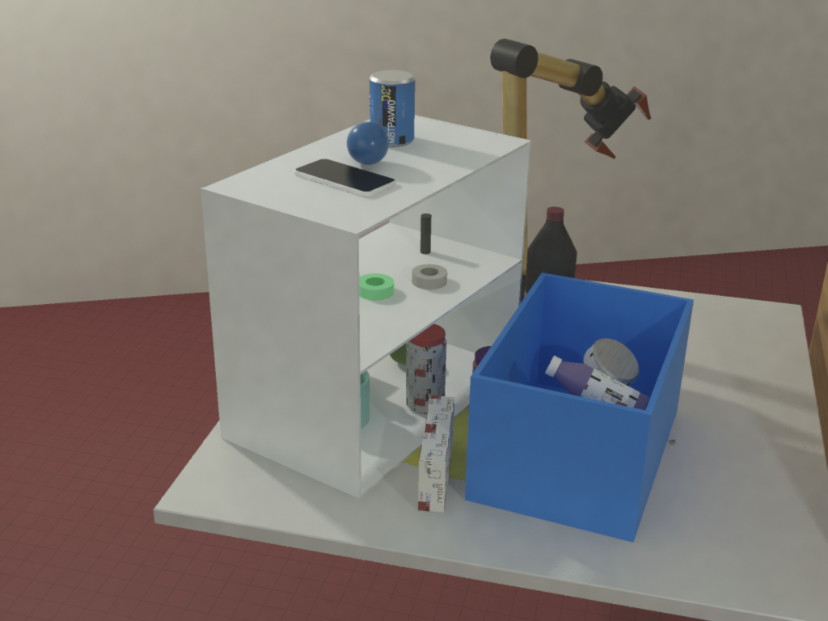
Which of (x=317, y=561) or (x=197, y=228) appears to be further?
(x=197, y=228)

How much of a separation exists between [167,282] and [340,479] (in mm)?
2569

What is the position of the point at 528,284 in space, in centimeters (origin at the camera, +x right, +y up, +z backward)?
(20.5, 4.7, -193.4)

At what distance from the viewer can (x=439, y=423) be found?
1.68 metres

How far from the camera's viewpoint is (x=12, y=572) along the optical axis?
2.71 m

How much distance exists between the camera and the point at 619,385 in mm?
1601

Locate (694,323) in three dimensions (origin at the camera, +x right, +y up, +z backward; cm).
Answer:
(56.7, -2.7, -218.4)

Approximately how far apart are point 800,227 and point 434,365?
3.18m

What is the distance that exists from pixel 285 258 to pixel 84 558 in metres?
1.55

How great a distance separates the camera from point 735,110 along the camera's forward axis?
422.4cm

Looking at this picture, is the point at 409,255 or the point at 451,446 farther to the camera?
the point at 409,255

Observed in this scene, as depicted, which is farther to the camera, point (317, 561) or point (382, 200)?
point (317, 561)

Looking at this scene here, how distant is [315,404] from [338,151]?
417 mm

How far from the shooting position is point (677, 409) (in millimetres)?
1882

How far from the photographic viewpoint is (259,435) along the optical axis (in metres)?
1.74

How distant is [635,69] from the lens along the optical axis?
406.1cm

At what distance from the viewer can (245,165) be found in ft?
12.88
